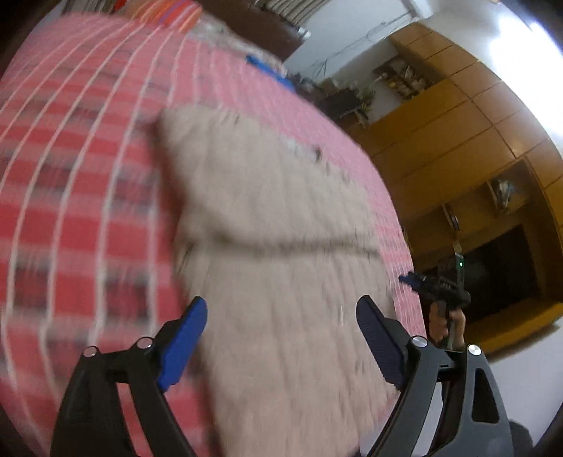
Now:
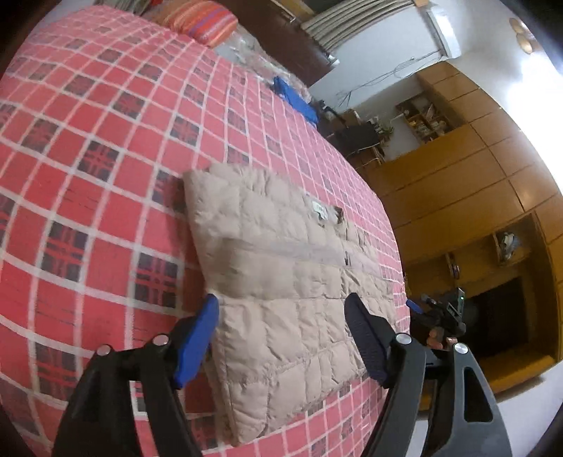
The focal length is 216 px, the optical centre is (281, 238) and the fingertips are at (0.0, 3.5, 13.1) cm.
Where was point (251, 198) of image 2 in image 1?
[221, 132]
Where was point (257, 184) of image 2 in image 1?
[226, 120]
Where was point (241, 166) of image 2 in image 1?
[210, 108]
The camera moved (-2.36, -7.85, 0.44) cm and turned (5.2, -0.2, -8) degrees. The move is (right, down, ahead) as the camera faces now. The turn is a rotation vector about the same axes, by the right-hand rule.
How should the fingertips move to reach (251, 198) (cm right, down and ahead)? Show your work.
Same point in image 1: (221, 132)
Lens distortion: too large to triangulate
Depth ≈ 24.7 cm
Right of the camera = (x - centre x) · depth / focal length = (251 - 281) · 24.7 / 216 = -3.4 cm
Down from the camera = (y - centre y) · depth / focal length = (198 - 238) · 24.7 / 216 = -4.6 cm
From the fingertips = (right, down, depth) - fingertips = (-3.4, -4.6, 24.7) - (0.0, 3.5, 13.1) = (-3.4, -8.1, 11.6) cm
Between the fingers? no
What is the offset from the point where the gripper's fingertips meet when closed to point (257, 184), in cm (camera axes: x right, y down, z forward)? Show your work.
Same point in image 1: (226, 120)
Lens distortion: too large to triangulate
Depth ≈ 28.1 cm
Right of the camera ≈ -3.2 cm
Down from the camera ≈ -7.2 cm
From the fingertips = (right, down, depth) - fingertips = (-3.2, -7.2, 28.1) - (0.0, 3.5, 13.1) = (-3.2, -10.7, 15.0) cm
Between the fingers? no
